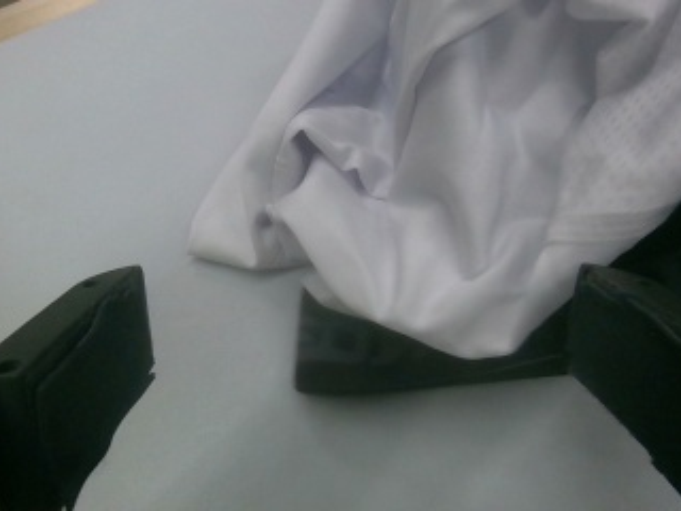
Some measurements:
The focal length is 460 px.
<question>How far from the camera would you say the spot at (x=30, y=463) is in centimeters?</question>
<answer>5.9</answer>
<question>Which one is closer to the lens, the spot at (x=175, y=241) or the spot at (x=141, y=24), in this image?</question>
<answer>spot at (x=175, y=241)</answer>
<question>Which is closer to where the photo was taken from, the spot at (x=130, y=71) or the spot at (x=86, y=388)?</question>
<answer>spot at (x=86, y=388)</answer>
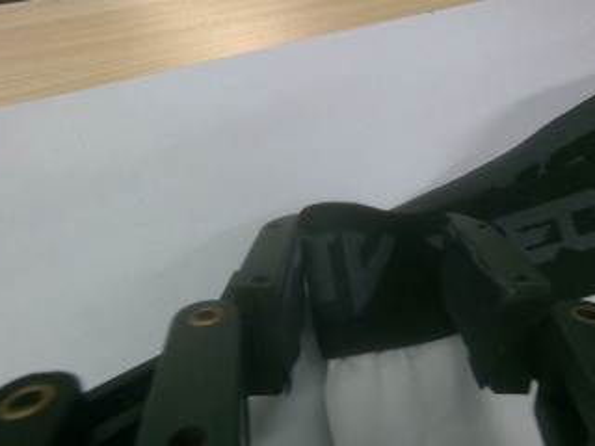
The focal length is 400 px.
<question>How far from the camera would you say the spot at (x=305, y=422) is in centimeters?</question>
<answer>8.3</answer>
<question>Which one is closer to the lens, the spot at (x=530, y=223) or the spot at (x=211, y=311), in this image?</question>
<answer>spot at (x=211, y=311)</answer>
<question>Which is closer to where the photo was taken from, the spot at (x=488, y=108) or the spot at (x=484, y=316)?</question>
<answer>spot at (x=484, y=316)</answer>
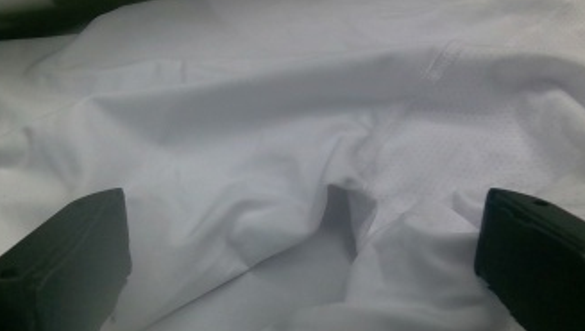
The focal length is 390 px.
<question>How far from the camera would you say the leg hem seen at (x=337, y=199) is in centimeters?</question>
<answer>14.9</answer>
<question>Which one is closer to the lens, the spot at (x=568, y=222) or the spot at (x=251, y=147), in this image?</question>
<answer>spot at (x=568, y=222)</answer>
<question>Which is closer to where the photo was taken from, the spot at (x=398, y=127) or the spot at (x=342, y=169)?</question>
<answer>spot at (x=342, y=169)</answer>
